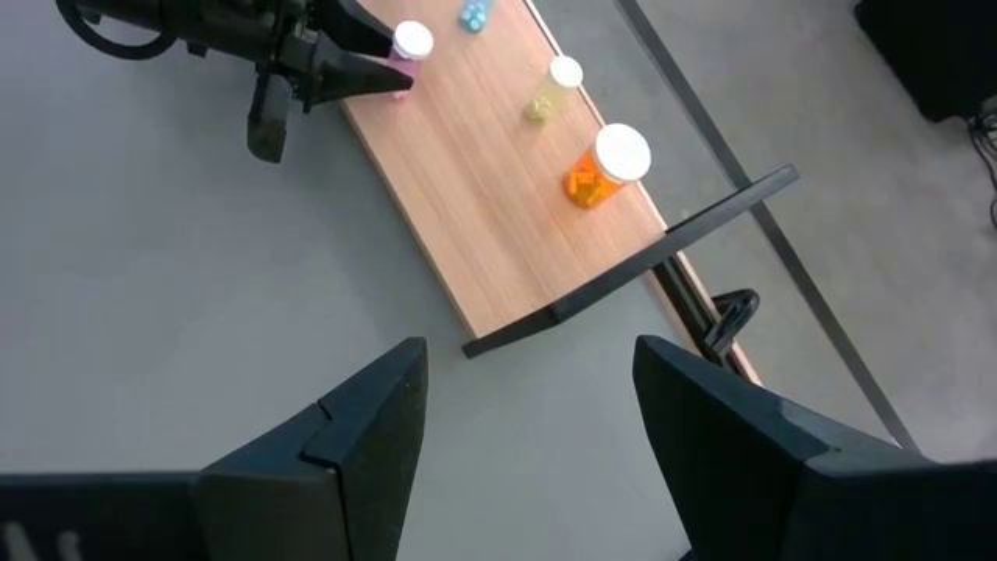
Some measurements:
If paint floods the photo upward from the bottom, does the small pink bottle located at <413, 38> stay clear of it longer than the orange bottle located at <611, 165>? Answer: Yes.
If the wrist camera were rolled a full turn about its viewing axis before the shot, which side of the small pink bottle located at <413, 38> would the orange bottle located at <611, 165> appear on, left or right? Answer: Right.
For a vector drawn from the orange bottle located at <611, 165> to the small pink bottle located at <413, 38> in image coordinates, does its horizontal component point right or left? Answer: Left.
